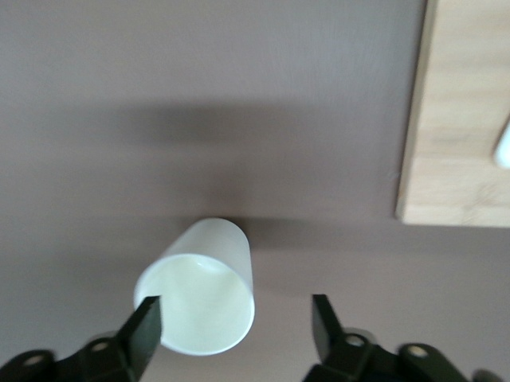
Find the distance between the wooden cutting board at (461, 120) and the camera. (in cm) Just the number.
21.6
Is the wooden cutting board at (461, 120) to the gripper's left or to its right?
right
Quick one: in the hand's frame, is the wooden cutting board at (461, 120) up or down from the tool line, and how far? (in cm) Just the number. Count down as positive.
-10.4
